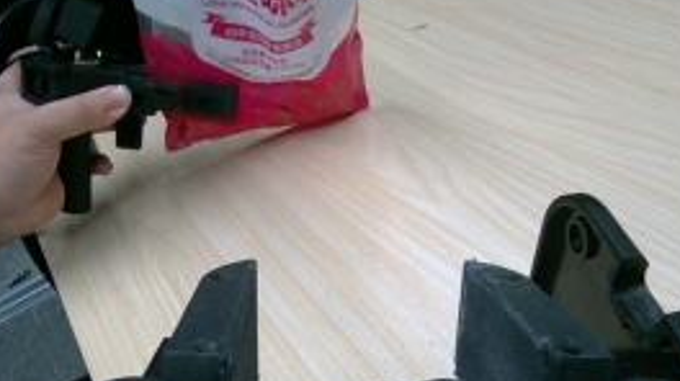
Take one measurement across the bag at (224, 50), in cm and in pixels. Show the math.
Real size ≈ 14.4 cm
Endpoints: (144, 55), (358, 43)
Size in pixels = √((358 − 144)² + (55 − 43)²) = 214 px
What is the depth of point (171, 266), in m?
0.376
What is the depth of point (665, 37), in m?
0.415
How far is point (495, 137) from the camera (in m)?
0.384
